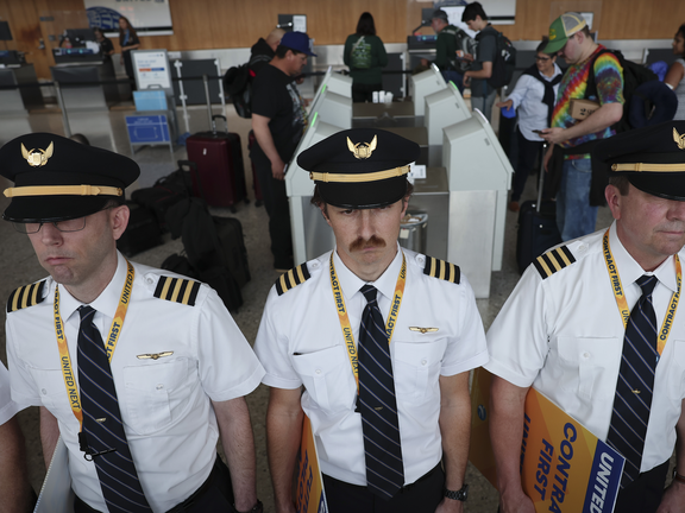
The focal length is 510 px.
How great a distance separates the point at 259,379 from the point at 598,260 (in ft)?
3.13

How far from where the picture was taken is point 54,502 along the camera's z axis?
1209 mm

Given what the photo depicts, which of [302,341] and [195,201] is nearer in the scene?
[302,341]

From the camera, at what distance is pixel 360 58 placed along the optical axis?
6.64 m

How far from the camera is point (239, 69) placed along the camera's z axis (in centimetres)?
454

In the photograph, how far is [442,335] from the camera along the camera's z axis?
1298mm

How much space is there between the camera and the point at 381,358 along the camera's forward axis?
1.25m

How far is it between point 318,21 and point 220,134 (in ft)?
30.9

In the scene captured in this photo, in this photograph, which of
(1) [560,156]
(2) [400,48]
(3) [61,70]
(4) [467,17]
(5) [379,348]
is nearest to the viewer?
(5) [379,348]

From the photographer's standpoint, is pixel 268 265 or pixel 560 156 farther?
pixel 268 265

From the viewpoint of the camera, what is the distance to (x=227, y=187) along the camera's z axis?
5291 mm

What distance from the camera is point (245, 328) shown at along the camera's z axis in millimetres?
3298

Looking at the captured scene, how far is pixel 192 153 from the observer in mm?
5336

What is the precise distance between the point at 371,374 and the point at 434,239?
2.36m

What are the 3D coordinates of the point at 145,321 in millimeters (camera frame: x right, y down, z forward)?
(-487, 161, 1291)

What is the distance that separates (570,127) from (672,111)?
0.54m

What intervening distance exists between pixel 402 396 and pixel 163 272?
71 centimetres

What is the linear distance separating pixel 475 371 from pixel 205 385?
81 cm

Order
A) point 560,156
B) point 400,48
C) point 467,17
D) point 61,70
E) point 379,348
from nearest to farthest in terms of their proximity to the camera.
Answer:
point 379,348 < point 560,156 < point 467,17 < point 61,70 < point 400,48

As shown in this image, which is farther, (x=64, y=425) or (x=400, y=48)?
(x=400, y=48)

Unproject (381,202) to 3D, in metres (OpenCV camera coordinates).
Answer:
(0.09, -0.12, 1.17)

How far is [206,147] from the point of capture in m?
5.20

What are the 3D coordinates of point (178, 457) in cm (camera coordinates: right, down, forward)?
(-42, 52, 134)
